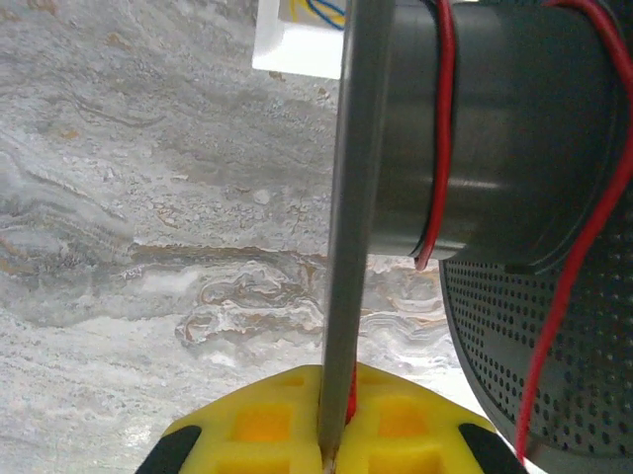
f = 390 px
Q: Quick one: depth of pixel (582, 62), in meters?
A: It's roughly 0.095 meters from the lens.
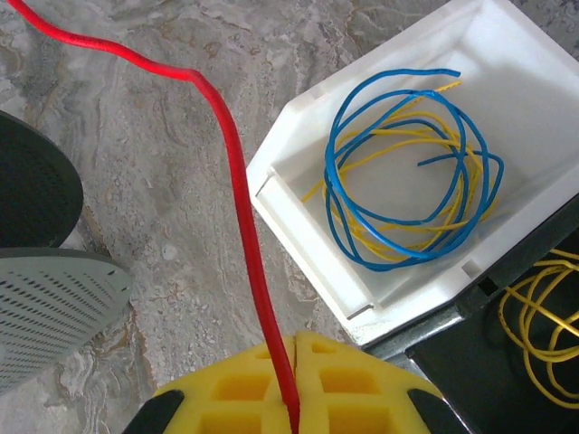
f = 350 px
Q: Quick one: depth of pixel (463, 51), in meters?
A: It's roughly 0.229 meters from the lens.
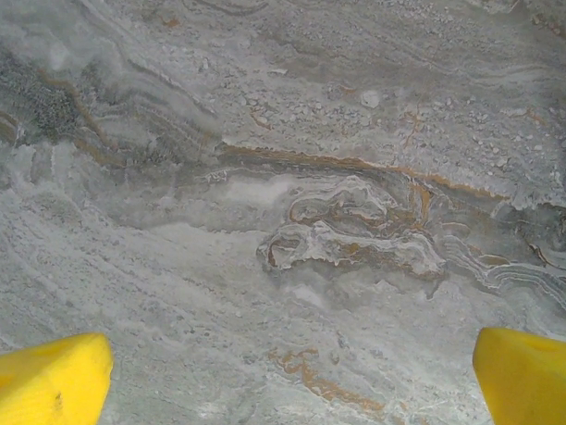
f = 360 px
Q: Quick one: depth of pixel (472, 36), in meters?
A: It's roughly 0.204 meters from the lens.
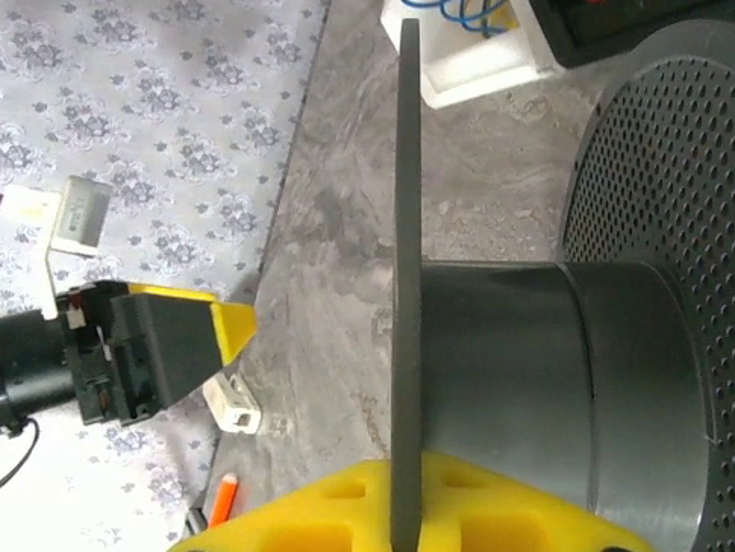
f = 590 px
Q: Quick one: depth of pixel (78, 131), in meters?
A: It's roughly 0.676 meters from the lens.
